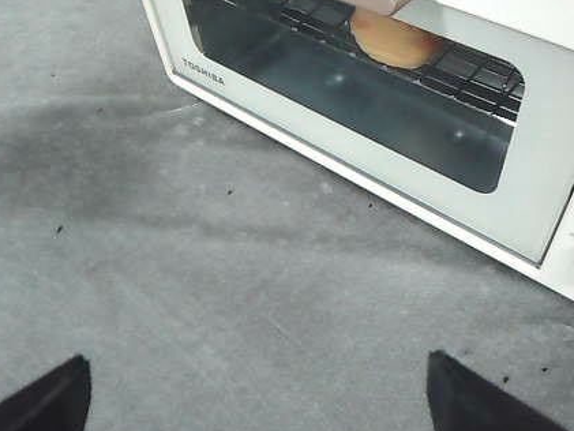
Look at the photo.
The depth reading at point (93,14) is 0.605 metres.
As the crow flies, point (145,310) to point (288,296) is 0.094 metres.
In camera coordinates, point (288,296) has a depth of 0.392 metres.
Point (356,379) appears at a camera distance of 0.355 metres.
